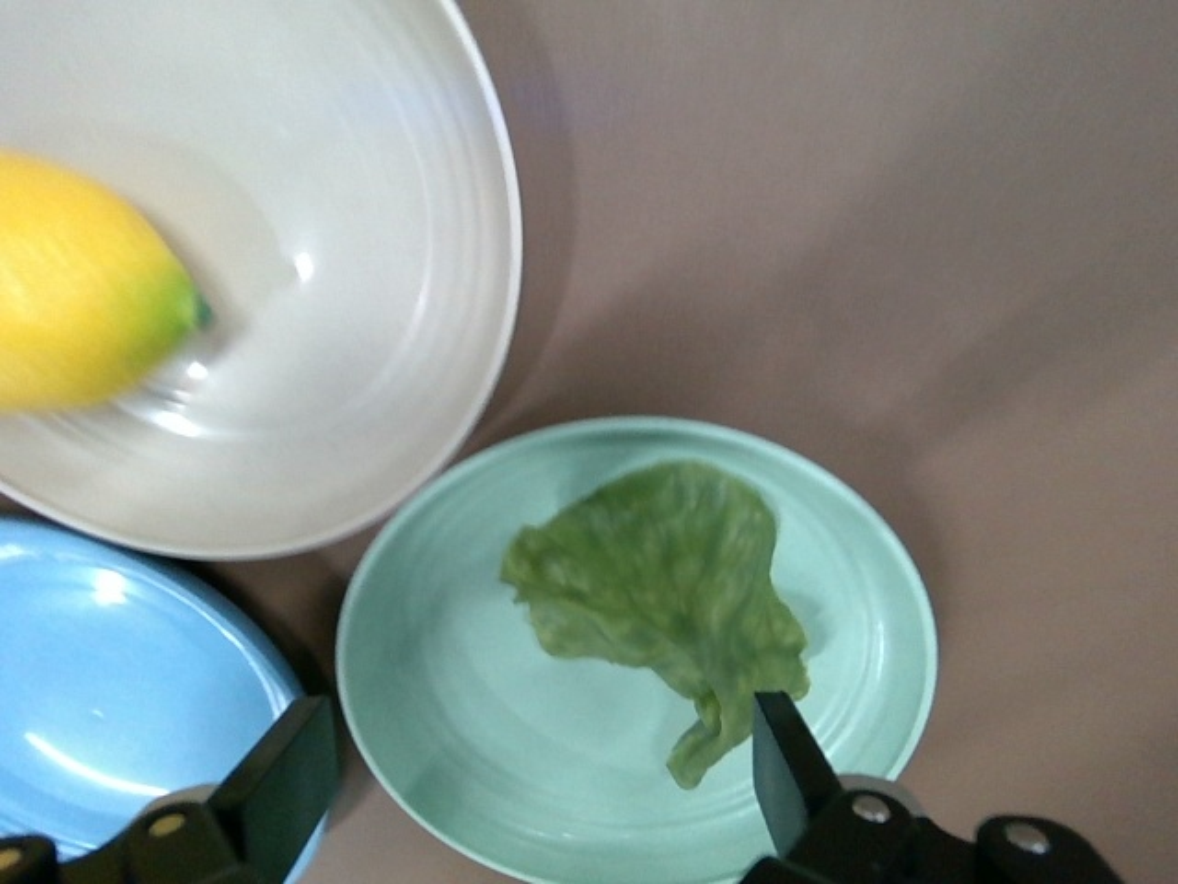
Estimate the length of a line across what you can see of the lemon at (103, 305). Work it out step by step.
Actual span: about 5.4 cm
Opposite edges: (103, 186), (103, 400)
Span in the image = 400 - 186 = 214 px
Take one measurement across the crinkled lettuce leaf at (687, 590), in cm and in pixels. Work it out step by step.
Actual span: about 7.0 cm
Opposite edges: (606, 659), (774, 518)
Span in the image = sqrt((774 - 606)^2 + (659 - 518)^2) = 219 px
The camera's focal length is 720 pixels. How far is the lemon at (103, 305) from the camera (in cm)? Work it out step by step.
Distance = focal length * actual span / span in the image = 720 * 5.4 / 214 = 18.2 cm
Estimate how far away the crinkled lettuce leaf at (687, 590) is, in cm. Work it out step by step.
Distance = focal length * actual span / span in the image = 720 * 7.0 / 219 = 23.0 cm
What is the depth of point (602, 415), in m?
0.22
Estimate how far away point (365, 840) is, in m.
0.30
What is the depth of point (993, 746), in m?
0.26
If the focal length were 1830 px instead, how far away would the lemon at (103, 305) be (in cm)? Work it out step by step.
Distance = focal length * actual span / span in the image = 1830 * 5.4 / 214 = 46.2 cm
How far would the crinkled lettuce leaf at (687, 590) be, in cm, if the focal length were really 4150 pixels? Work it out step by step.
Distance = focal length * actual span / span in the image = 4150 * 7.0 / 219 = 132.6 cm
